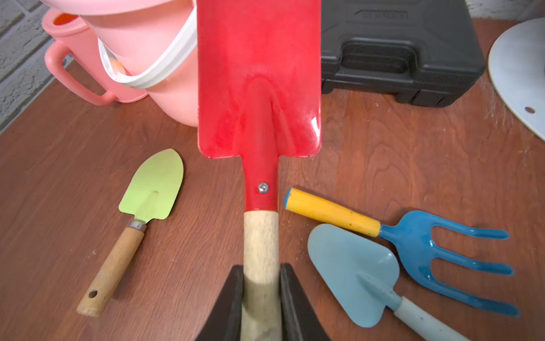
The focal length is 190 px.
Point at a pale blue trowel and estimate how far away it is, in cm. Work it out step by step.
Location: (356, 265)
Edge pixels: (351, 318), (398, 277)
Apparent span = sqrt((398 - 351)^2 + (318 - 277)^2) = 62 px
Physical span ≈ 6.1 cm
Depth = focal length * physical span / apparent span = 190 * 6.1 / 62 = 18.7 cm
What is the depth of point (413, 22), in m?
0.259
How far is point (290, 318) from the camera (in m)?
0.065
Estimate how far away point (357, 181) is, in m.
0.244
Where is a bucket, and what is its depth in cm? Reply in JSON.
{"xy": [137, 27], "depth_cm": 16.1}
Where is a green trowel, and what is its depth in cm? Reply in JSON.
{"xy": [148, 199], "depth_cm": 26.2}
